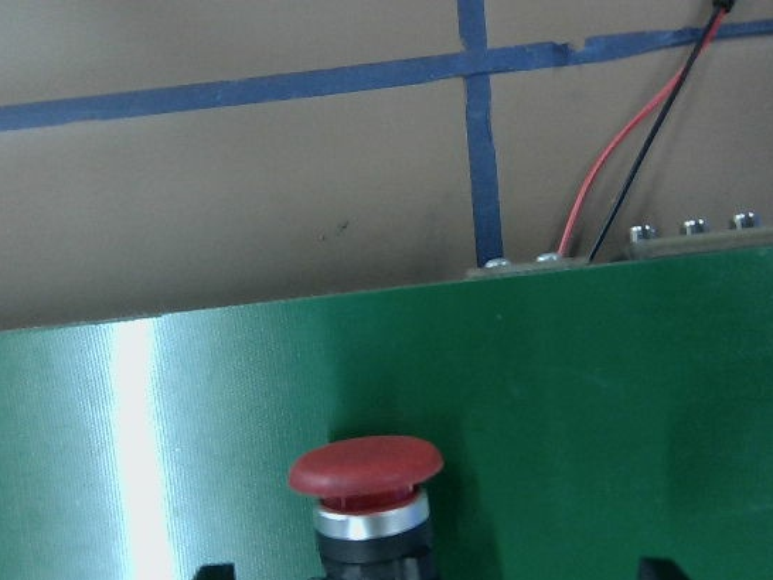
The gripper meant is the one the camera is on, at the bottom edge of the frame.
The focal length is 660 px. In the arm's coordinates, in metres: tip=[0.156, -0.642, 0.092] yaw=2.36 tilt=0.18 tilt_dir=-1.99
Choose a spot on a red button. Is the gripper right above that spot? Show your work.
Red button: at (370, 473)
Where the gripper would land: (432, 562)
Gap right in the image ~ -0.015 m
Gap up in the image ~ 0.025 m
Image right, in the arm's axes = (cos(yaw), sin(yaw)) = (cos(2.36), sin(2.36)) = (-0.710, 0.704)
Image up, in the arm's axes = (-sin(yaw), cos(yaw)) = (-0.704, -0.710)
Move = gap right * image right + gap up * image up = -0.015 * (-0.710, 0.704) + 0.025 * (-0.704, -0.710) = (-0.007, -0.028) m
Target = tip + move = (0.156, -0.642) + (-0.007, -0.028) = (0.149, -0.670) m
Distance to move = sqrt((-0.007)**2 + (-0.028)**2) = 0.029 m
Lined up (within 0.02 m)? 0.029 >= 0.02, so no
